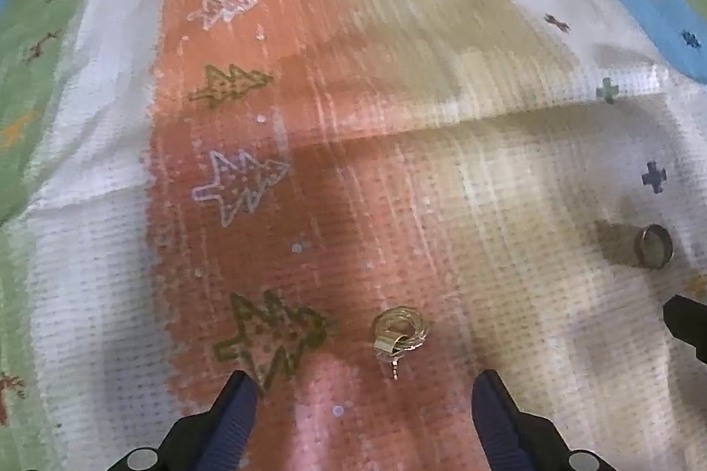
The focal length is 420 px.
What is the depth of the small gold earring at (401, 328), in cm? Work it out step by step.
Actual size ≈ 2.2 cm
Edges: (377, 356), (417, 311)
Apparent size = √((417 - 377)² + (356 - 311)²) = 60 px
Distance from the camera = focal length · actual size / apparent size = 420 · 2.2 / 60 = 15.4 cm
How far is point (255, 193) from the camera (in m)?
0.166
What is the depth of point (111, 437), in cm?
13.1
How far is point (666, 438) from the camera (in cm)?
13.7
